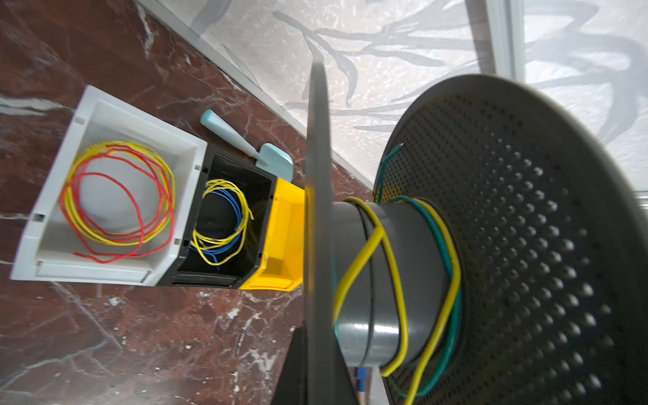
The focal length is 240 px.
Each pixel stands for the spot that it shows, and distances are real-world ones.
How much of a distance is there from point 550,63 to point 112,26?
0.599m

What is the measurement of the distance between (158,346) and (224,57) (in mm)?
447

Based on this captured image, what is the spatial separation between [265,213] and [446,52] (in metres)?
0.357

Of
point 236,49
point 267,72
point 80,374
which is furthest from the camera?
point 267,72

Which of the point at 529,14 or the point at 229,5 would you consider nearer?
the point at 529,14

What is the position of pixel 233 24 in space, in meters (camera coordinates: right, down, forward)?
(-0.144, -0.264, 0.378)

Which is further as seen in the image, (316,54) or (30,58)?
(316,54)

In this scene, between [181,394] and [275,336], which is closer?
[181,394]

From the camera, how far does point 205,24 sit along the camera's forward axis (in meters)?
0.382

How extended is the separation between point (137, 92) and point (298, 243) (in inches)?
13.54

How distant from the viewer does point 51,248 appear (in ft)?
0.823

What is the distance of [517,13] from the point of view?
27.5 cm

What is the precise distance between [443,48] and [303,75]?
0.235 metres

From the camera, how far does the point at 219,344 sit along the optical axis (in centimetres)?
39.5

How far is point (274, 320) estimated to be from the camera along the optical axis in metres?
0.481

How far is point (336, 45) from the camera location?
385mm

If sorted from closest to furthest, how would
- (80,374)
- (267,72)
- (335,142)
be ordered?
1. (80,374)
2. (267,72)
3. (335,142)

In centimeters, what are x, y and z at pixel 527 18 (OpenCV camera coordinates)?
(25.0, -21.2, 30.5)

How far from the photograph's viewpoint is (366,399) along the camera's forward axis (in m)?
0.737

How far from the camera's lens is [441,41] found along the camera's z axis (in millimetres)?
351

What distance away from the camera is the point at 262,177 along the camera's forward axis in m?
0.386

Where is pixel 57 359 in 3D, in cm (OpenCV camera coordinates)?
(-29.6, 16.2, 25.4)

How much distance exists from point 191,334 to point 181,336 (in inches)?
0.59
